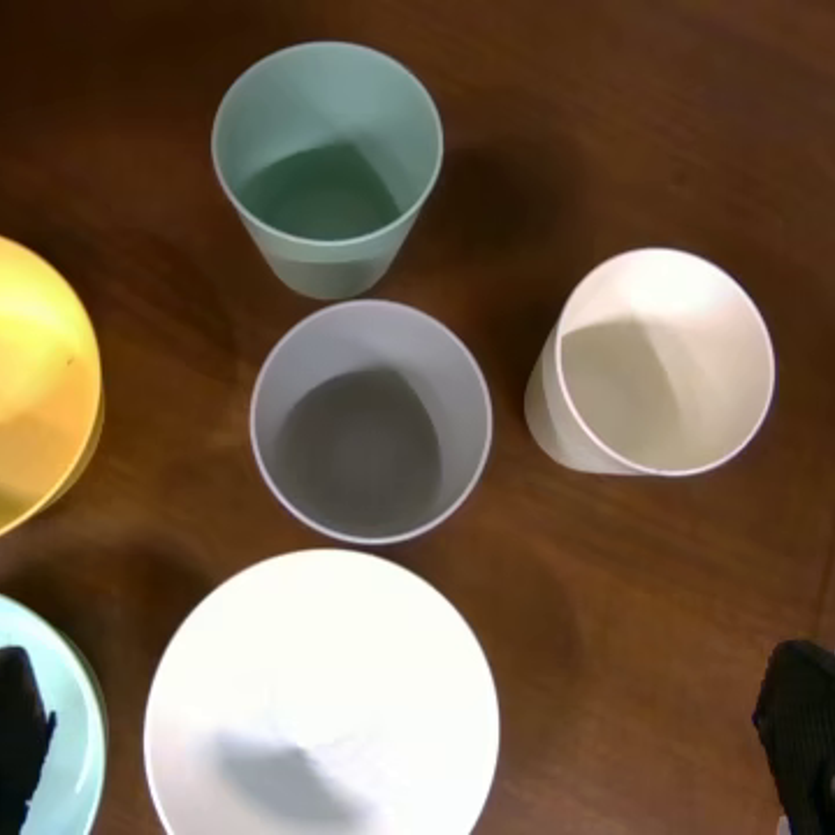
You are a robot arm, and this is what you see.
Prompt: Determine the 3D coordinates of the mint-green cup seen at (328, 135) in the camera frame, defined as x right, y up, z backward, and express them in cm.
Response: (-3.3, 11.4, -30.3)

